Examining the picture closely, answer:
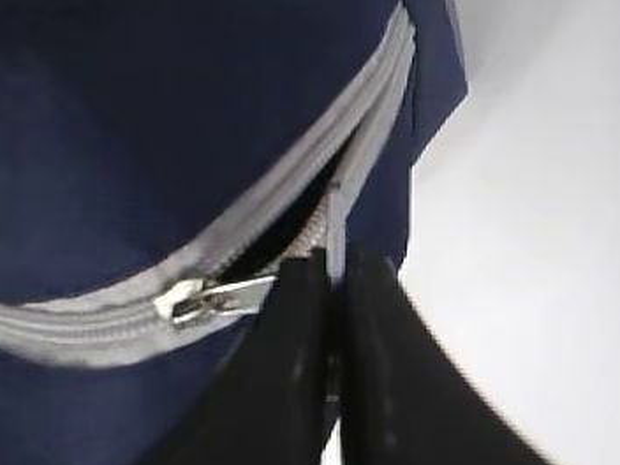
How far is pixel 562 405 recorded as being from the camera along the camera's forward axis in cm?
36.5

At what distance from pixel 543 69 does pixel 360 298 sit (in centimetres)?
25.0

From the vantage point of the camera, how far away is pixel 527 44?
0.328 metres

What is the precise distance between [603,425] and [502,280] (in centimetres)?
7.0

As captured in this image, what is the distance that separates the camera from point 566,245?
345 millimetres

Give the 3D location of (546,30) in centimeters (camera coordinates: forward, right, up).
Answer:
(32.3, 9.1, 7.7)

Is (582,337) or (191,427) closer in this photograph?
(191,427)

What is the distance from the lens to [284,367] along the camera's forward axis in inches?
3.54

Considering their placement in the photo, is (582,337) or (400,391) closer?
(400,391)

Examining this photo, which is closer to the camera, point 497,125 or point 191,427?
point 191,427

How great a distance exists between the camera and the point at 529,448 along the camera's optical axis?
77mm

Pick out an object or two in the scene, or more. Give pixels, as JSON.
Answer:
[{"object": "slider", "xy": [201, 300]}]

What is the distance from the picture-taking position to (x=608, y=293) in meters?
0.343

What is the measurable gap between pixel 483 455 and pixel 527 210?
0.283 m

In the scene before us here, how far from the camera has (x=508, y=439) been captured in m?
0.078

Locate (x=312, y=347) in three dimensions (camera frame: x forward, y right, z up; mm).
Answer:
(94, 0, -12)

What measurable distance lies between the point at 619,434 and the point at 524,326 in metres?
0.056

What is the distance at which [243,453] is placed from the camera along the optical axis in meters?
0.076
